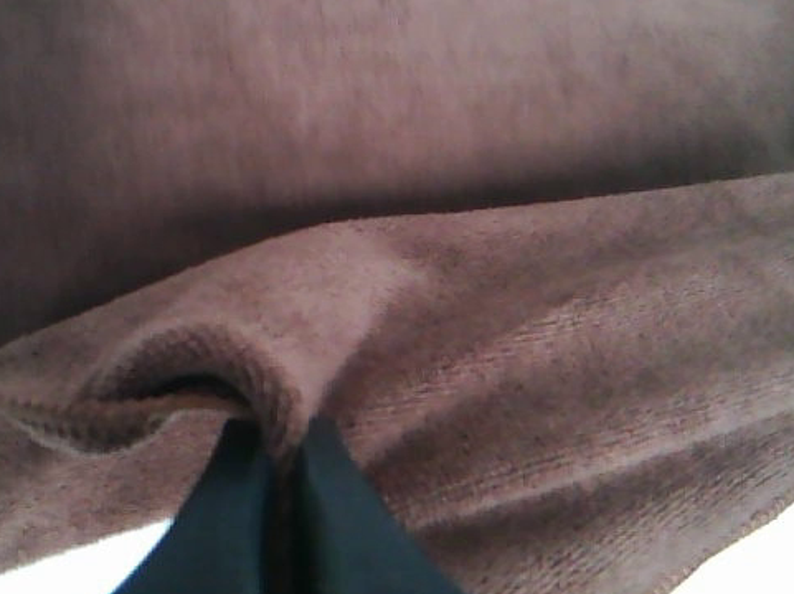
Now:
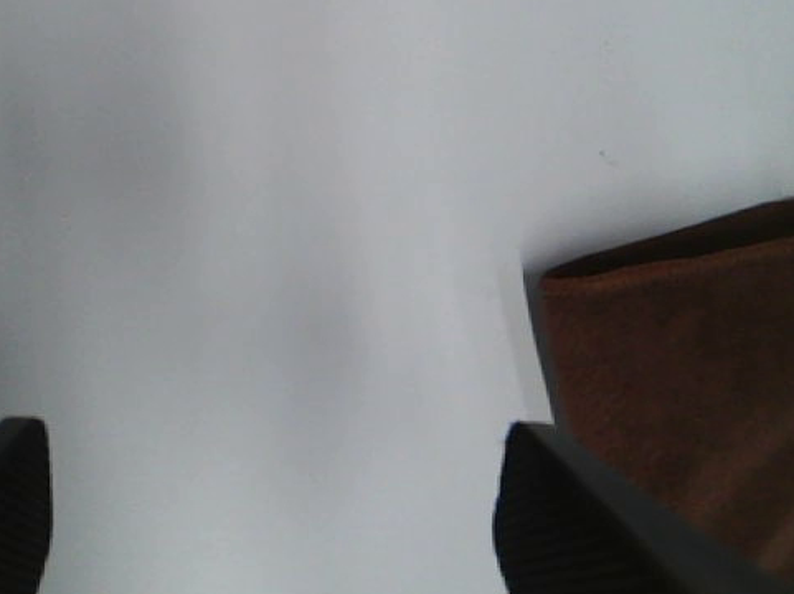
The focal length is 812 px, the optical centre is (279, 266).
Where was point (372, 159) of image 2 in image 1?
out of view
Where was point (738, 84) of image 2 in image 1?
out of view
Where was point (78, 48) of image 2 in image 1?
out of view
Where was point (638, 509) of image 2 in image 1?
on the gripper
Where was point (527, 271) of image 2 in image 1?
out of view
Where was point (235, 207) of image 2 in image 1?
out of view
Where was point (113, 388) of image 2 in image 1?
out of view
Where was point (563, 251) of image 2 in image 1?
out of view
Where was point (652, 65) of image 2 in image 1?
out of view
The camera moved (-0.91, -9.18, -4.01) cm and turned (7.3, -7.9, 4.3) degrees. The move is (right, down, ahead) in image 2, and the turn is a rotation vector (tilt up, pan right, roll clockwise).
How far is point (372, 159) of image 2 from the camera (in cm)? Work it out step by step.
Same point in image 1: out of view, so can't triangulate
Depth ≈ 24.8 cm
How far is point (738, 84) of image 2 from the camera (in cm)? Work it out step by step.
Same point in image 1: out of view, so can't triangulate
Depth ≈ 30.0 cm
